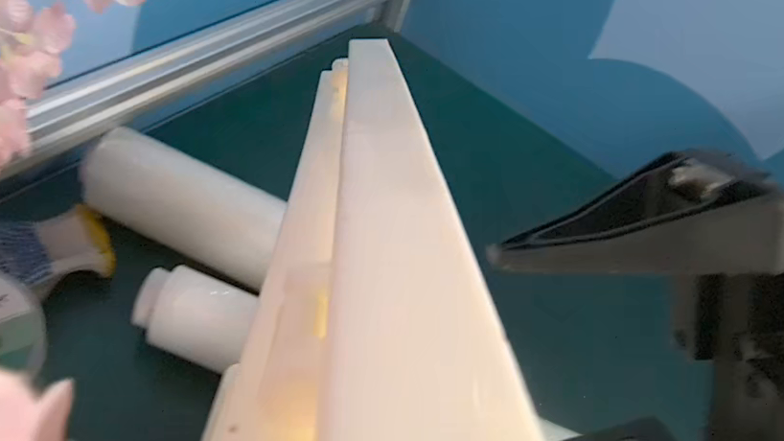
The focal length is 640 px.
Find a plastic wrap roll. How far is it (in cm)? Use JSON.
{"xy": [185, 204], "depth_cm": 45.7}
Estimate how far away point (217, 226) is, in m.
0.455
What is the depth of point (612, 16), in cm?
68.4
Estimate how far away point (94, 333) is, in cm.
43.5
